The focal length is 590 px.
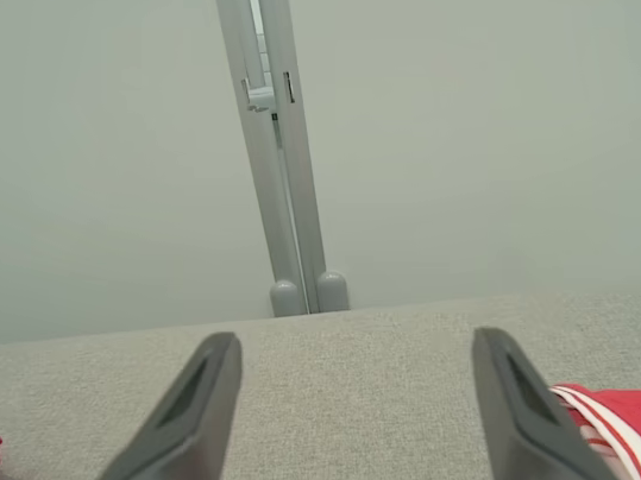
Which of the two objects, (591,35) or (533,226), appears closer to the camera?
(591,35)

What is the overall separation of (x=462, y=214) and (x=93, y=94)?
1.488 feet

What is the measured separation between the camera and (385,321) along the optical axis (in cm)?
41.7

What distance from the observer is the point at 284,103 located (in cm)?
68.6

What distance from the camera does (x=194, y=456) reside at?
3.22 inches

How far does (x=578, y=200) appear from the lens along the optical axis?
2.377 ft

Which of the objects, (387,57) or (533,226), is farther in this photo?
(533,226)

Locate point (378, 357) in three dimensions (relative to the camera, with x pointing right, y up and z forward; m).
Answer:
(0.038, -0.075, 0.369)

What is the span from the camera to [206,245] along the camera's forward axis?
2.456ft

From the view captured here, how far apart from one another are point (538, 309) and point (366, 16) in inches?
15.47

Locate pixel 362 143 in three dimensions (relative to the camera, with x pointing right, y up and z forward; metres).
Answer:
(0.050, 0.112, 0.703)

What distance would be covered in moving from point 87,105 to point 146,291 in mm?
240

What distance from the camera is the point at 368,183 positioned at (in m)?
0.721

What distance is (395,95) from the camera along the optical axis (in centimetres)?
68.2

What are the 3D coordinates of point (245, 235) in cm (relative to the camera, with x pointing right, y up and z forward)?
(-9.3, 0.4, 74.4)

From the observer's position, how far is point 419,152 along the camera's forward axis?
0.706m

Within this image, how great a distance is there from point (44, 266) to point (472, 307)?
1.882ft

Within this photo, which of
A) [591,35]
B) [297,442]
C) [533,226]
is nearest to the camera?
[297,442]

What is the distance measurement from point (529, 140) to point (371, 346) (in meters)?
0.423

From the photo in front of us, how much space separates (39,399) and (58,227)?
16.17 inches

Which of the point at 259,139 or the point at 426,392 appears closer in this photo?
the point at 426,392

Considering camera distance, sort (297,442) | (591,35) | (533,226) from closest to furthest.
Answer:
(297,442), (591,35), (533,226)

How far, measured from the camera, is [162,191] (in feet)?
2.368
